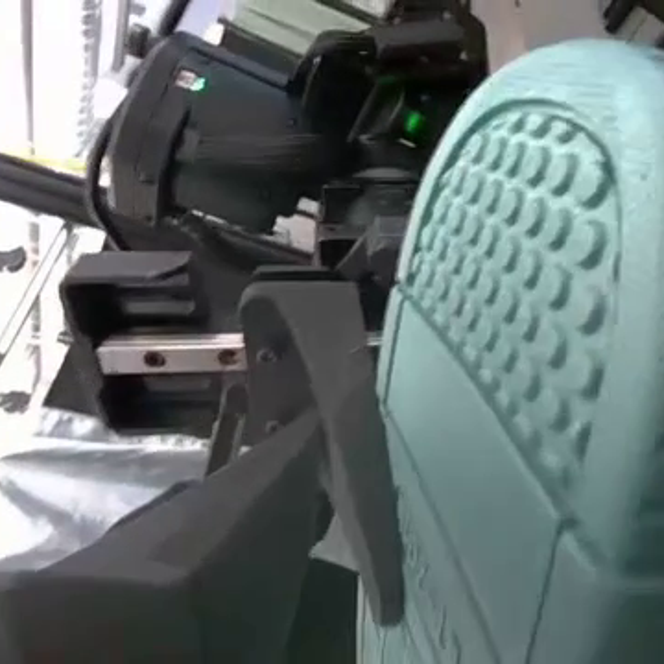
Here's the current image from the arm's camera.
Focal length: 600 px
As viewed from the wrist camera, by how much is the teal slide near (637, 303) above or below the gripper's line? Give it in cm. Round it. Tell me briefly.
The teal slide is 4 centimetres up.
Which side of the fingers is the teal slide on, and how far over? Give it in cm. Round it. Tell me briefly.
1 centimetre right to line up with the teal slide.
